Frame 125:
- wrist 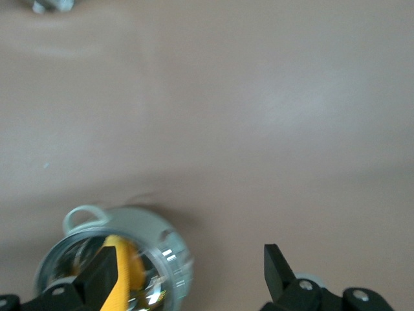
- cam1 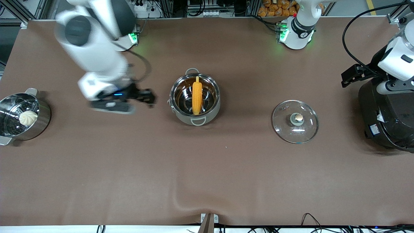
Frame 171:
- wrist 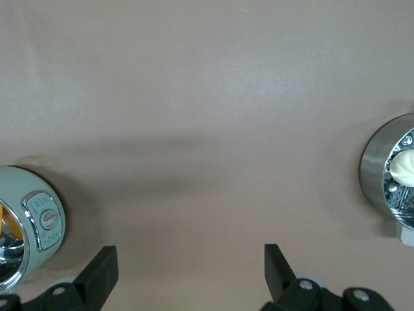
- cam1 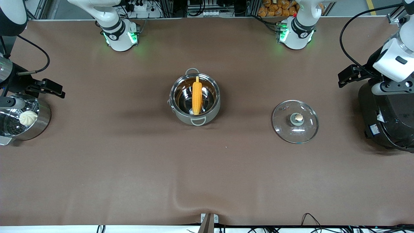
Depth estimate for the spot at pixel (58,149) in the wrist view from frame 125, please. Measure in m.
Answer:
about 0.522 meters
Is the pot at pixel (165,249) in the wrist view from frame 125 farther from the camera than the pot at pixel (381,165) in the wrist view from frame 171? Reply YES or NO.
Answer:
NO
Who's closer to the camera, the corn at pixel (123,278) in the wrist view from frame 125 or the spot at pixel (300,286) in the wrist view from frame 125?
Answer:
the spot at pixel (300,286) in the wrist view from frame 125
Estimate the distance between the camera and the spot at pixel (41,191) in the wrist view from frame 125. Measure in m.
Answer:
about 0.530 meters
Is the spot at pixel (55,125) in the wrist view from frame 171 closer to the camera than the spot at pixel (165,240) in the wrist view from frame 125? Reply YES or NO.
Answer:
NO
